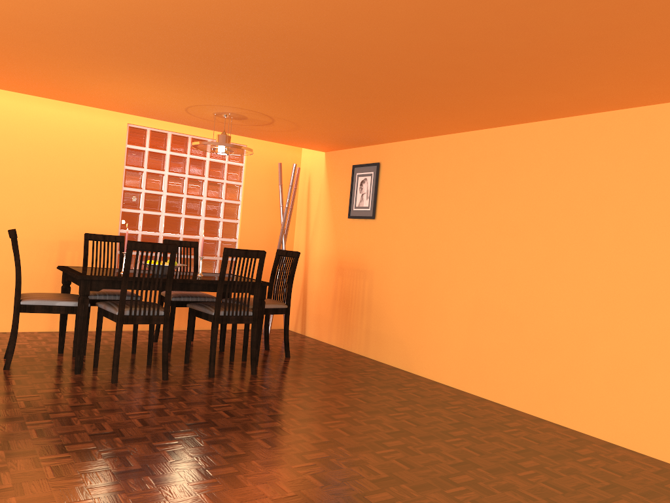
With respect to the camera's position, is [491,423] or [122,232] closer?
[491,423]

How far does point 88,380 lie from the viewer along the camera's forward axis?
3.25 meters

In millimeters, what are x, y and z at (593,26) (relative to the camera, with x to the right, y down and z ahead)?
(894, -778, 2009)

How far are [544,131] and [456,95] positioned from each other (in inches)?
28.0

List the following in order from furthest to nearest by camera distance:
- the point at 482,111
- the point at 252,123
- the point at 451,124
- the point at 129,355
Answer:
the point at 252,123 > the point at 129,355 > the point at 451,124 > the point at 482,111

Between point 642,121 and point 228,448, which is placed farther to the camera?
point 642,121

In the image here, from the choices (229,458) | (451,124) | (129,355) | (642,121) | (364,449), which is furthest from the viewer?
(129,355)

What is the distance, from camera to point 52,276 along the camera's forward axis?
4.52 m

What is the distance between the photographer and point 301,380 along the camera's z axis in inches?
145

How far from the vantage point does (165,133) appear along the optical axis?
16.3 feet

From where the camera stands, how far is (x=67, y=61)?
305 cm

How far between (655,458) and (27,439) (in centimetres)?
281

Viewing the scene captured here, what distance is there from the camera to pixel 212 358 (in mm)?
3571

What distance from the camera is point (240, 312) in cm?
368

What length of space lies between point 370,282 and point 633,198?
2.18 meters

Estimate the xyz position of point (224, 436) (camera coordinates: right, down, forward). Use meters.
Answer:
(-0.48, 0.81, 2.55)

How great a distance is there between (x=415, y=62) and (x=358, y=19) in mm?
511

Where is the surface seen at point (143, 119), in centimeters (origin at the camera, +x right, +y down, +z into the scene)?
(-160, -110, 484)

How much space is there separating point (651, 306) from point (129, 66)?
291 centimetres

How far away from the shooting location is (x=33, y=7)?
2.31 m

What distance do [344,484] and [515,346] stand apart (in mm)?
1713

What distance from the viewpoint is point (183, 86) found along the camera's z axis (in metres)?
3.36

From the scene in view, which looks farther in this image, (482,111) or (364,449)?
(482,111)
